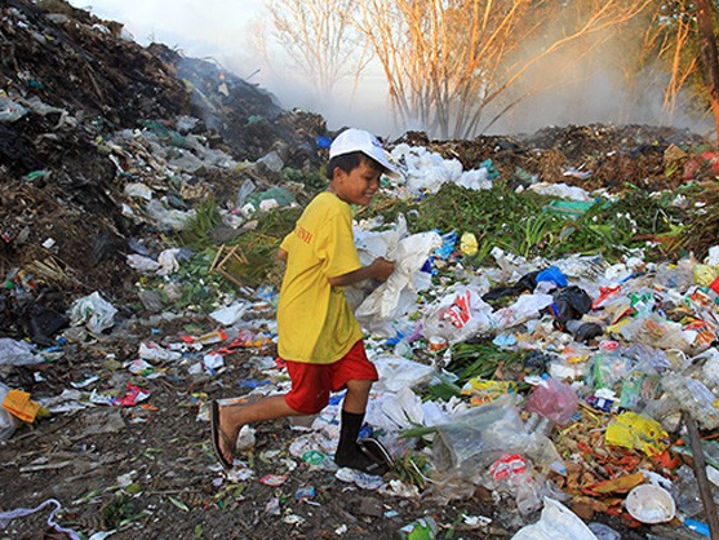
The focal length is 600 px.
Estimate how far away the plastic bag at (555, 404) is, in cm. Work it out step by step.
Endpoints: (532, 389), (575, 412)
True span ≈ 23.2 cm
Span in pixels = √((575 - 532)² + (412 - 389)²) = 49 px
Distance from the camera = focal length × true span / span in pixels = 600 × 23.2 / 49 = 284.1 cm
